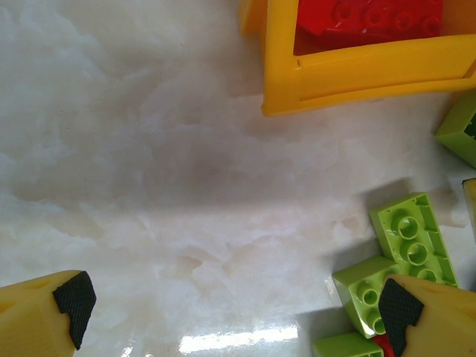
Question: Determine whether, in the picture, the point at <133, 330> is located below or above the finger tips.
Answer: Below

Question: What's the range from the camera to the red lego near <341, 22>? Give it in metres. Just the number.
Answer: 0.148

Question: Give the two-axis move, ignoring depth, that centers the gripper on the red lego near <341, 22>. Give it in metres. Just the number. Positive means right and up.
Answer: [+0.054, +0.080]

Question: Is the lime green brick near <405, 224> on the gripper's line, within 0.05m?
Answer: No

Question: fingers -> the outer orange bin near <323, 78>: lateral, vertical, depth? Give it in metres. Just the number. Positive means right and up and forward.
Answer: [+0.039, +0.056, +0.068]

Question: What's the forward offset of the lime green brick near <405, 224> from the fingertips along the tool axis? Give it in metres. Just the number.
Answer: 0.071

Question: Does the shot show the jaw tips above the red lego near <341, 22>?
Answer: No

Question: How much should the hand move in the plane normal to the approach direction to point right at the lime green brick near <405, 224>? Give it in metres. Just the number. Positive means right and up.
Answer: [+0.098, -0.024]

